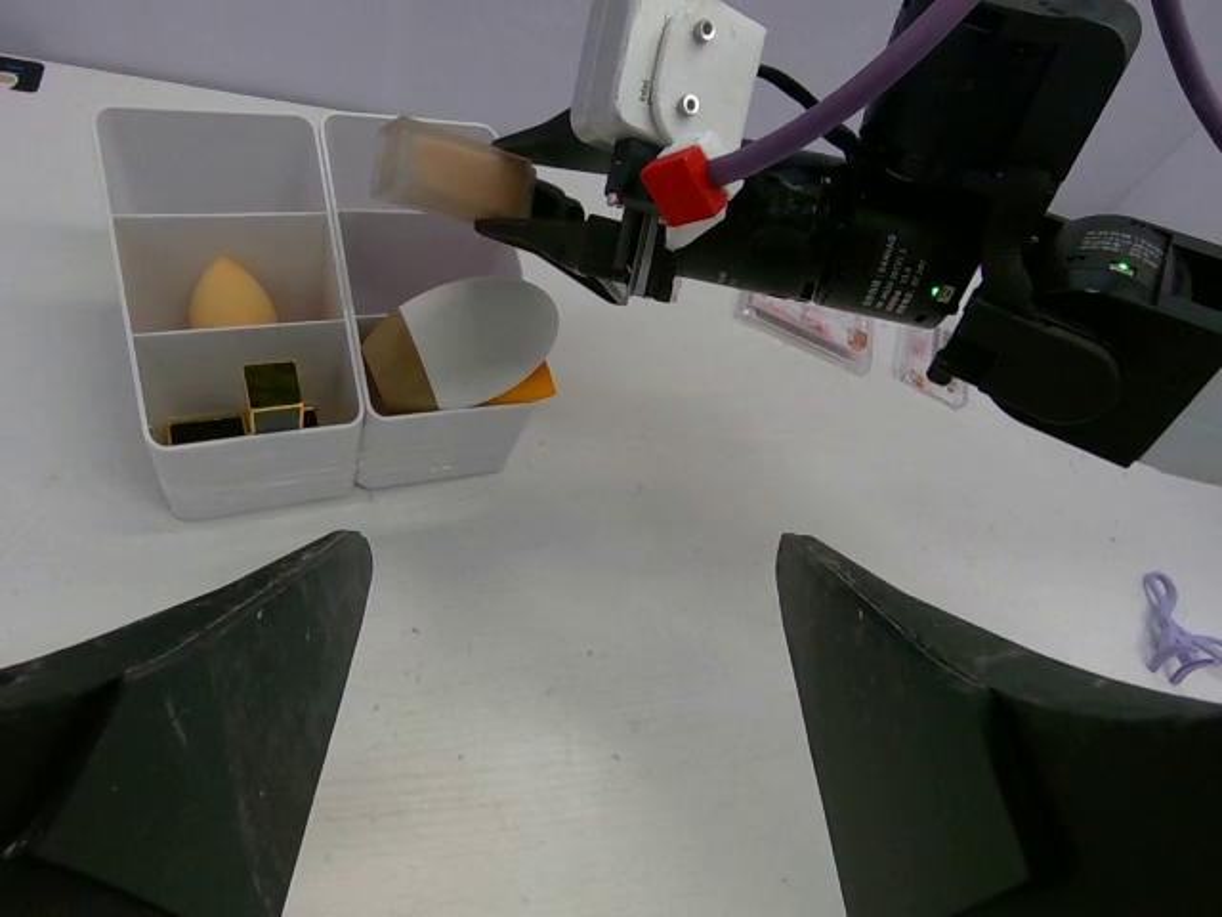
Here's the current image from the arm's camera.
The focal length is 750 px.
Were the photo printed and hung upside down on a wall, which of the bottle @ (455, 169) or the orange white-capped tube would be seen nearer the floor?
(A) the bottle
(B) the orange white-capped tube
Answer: (A)
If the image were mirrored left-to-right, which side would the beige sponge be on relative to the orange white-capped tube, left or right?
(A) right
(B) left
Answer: (A)
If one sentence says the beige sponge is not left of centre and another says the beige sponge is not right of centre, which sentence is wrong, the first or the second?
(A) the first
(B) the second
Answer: (A)
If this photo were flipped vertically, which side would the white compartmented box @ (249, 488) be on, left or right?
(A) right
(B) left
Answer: (B)
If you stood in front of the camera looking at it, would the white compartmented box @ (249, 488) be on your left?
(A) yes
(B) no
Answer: (B)
